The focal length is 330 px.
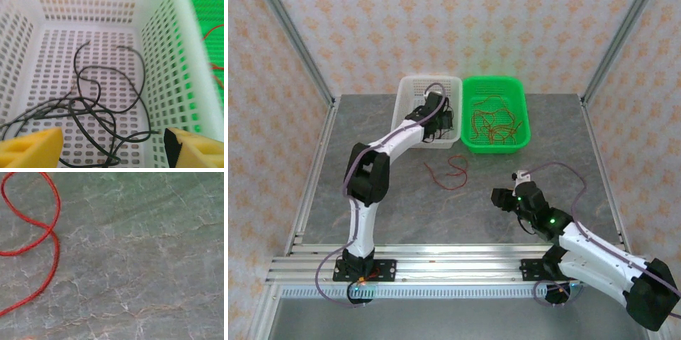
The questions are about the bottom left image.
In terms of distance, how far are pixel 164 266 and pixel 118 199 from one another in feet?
0.247

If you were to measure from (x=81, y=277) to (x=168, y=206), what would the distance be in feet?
0.273

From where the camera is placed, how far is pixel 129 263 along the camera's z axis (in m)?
0.238

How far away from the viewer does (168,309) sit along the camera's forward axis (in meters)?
0.211

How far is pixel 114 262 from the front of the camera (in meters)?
0.244

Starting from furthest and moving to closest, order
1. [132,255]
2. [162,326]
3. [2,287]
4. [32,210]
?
[32,210] > [2,287] > [132,255] > [162,326]

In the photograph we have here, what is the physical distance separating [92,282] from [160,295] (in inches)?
2.12

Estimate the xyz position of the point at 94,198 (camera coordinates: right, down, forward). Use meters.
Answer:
(-0.016, -0.048, 0.283)

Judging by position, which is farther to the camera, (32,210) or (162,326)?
(32,210)

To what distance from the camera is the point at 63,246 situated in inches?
10.67

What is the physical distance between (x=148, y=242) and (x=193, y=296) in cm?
5.4

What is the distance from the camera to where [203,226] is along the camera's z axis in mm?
230

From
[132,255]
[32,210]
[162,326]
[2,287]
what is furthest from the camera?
[32,210]

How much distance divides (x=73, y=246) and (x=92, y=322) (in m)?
0.070

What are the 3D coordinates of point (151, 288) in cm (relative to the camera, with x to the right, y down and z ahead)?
(2.6, 2.2, 22.2)

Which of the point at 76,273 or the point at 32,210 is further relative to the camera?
the point at 32,210

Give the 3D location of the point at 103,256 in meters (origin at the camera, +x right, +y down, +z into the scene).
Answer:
(-0.007, 0.000, 0.250)

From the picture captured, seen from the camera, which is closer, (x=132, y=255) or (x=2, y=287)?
(x=132, y=255)

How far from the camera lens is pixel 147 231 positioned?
0.807ft

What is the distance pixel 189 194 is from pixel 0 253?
0.551ft

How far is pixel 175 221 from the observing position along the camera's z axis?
0.241 m

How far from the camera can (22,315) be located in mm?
253

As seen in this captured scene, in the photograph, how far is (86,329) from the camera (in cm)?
22.6
